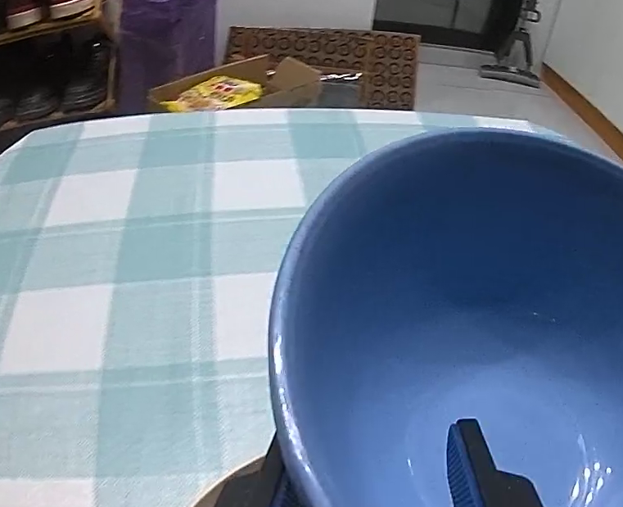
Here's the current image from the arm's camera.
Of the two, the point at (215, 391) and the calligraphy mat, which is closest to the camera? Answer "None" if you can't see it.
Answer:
None
Find a purple bag and give the pixel. Answer "None" if you can't see it.
Answer:
(168, 6)
